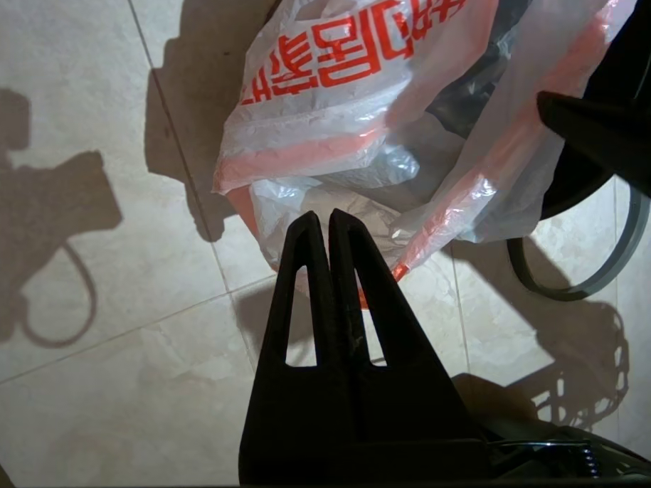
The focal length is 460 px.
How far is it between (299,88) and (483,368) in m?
0.64

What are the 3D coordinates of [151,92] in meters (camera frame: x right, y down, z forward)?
(-0.176, -0.152, 0.450)

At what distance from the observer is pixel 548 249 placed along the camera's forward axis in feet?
2.41

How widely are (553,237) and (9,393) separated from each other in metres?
0.76

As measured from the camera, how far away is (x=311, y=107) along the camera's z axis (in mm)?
234

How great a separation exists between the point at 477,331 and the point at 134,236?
20.19 inches

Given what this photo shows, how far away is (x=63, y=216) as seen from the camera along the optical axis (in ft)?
1.47

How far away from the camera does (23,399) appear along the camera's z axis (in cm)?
48.0

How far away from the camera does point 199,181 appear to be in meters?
0.49

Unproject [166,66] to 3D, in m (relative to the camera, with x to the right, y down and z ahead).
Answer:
(-0.160, -0.178, 0.449)

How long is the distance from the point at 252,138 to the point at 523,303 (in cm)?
62.6

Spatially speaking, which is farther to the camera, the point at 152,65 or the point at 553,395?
the point at 553,395

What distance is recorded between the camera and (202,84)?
0.47 metres

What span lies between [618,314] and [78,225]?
2.828 feet

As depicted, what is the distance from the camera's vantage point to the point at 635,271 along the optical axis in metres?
0.83

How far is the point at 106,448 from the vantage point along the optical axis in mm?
532

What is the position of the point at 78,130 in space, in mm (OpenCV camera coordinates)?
(-242, -111, 431)

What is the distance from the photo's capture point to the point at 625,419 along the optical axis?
926mm

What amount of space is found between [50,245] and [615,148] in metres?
0.48

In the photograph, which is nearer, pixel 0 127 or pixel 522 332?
pixel 0 127

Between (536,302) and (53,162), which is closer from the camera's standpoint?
(53,162)
